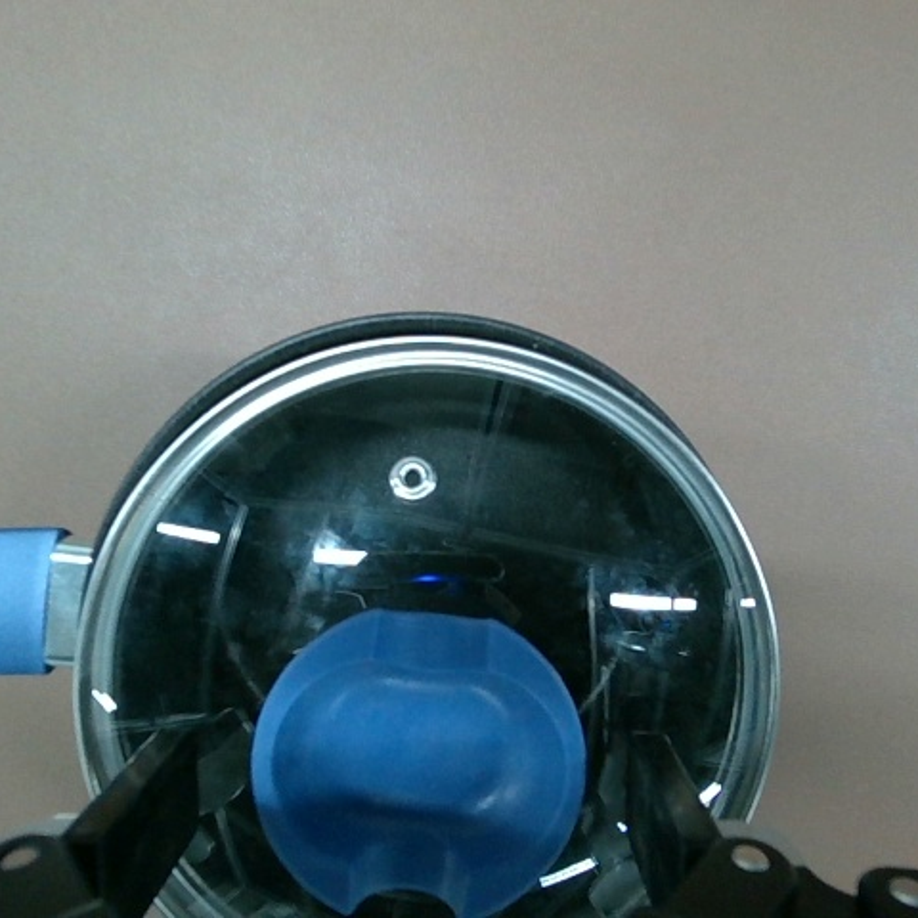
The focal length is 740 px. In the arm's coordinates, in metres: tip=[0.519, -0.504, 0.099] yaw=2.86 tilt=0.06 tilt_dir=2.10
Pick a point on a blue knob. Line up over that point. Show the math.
Blue knob: pixel (417, 748)
Spot straight below the gripper: (414, 747)
Error right in the picture ≈ 0.001 m
Error up in the picture ≈ 0.018 m
Picture right, in the arm's axes = (cos(yaw), sin(yaw)) = (cos(2.86), sin(2.86)) = (-0.961, 0.278)
Picture up, in the arm's axes = (-sin(yaw), cos(yaw)) = (-0.278, -0.961)
Move = error right × picture right + error up × picture up = 0.001 × (-0.961, 0.278) + 0.018 × (-0.278, -0.961) = (-0.006, -0.017) m
Goal = tip + move = (0.519, -0.504) + (-0.006, -0.017) = (0.513, -0.521) m
Length of the move = √((-0.006)² + (-0.017)²) = 0.018 m
Lined up already (within 0.02 m)? 0.018 < 0.02, so yes
